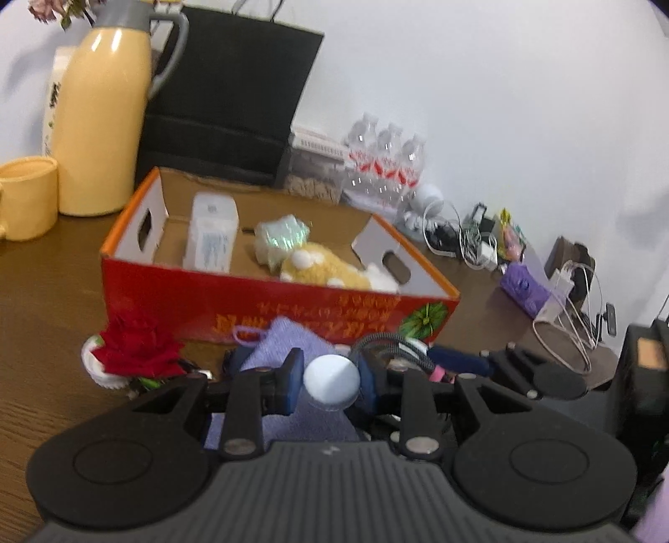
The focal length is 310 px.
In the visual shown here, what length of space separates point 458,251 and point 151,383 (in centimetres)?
72.0

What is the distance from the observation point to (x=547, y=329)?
54.1 centimetres

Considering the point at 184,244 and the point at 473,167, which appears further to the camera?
the point at 473,167

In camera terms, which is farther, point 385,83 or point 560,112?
point 560,112

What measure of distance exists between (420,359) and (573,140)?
107.0 cm

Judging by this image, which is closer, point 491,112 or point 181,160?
point 181,160

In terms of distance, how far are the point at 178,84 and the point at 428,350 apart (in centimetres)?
51.4

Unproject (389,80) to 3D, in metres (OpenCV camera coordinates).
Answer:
(0.121, -0.426, 0.565)

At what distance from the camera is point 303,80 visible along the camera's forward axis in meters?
0.429

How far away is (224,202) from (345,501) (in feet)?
0.925

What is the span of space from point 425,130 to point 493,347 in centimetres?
51.1

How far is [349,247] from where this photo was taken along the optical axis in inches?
19.89

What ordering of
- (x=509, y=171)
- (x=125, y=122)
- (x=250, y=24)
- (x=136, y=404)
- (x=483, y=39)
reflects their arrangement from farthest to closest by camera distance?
1. (x=509, y=171)
2. (x=483, y=39)
3. (x=250, y=24)
4. (x=125, y=122)
5. (x=136, y=404)

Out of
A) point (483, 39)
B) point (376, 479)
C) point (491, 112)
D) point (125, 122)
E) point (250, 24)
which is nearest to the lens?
point (376, 479)

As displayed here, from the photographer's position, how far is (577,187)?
87.5 cm

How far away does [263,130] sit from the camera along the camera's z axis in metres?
0.463

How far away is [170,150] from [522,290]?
0.737 meters

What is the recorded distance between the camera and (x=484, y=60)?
56.8 centimetres

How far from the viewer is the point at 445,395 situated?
0.311 feet

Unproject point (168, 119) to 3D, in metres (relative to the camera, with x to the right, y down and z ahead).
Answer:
(-0.267, -0.259, 0.408)

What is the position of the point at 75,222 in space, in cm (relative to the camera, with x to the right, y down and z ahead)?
(-33.1, -7.3, 29.6)

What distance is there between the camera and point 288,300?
0.234 meters

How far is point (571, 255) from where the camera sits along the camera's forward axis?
3.329 feet
